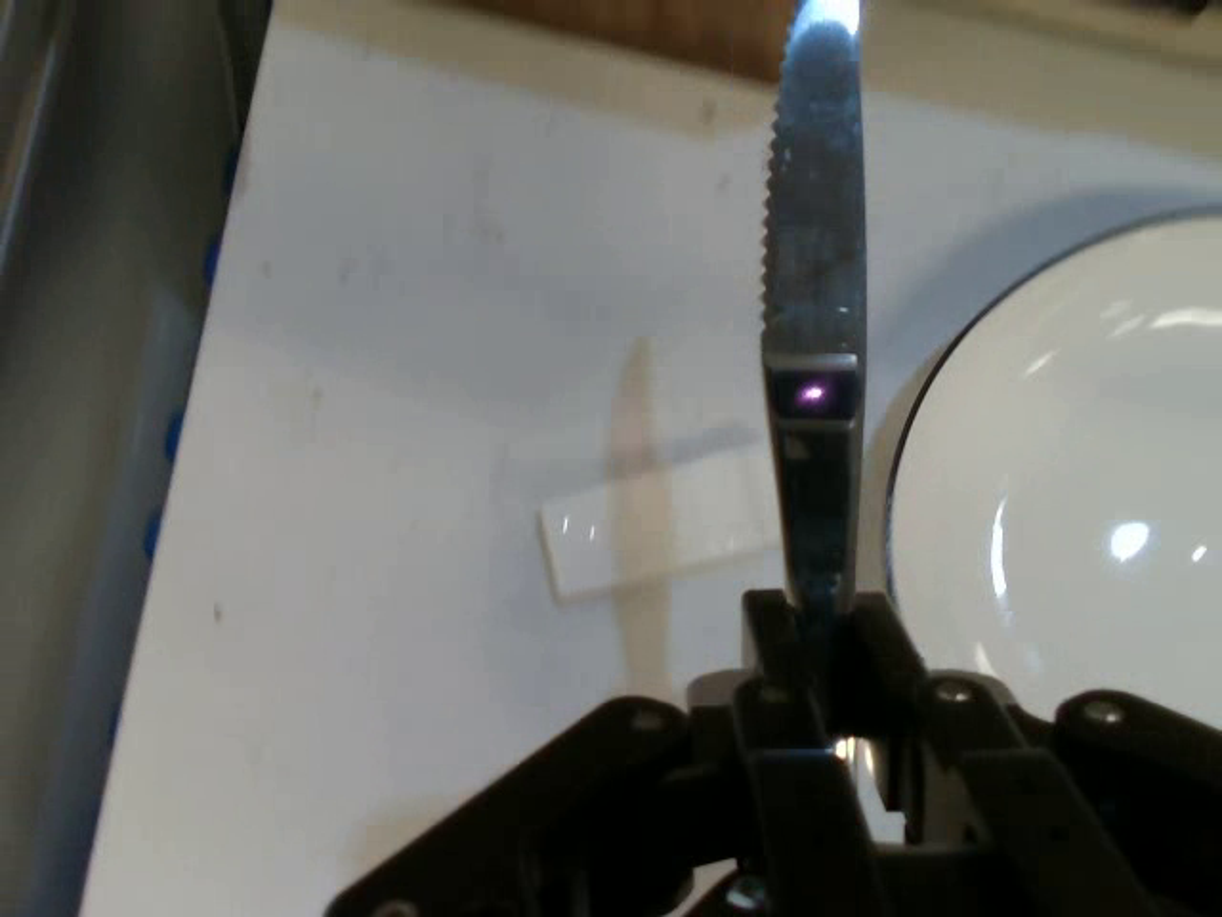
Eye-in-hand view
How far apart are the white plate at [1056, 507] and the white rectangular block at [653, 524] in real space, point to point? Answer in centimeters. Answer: Around 12.0 cm
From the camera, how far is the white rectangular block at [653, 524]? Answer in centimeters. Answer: Around 35.4 cm
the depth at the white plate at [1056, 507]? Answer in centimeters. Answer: Around 34.8 cm
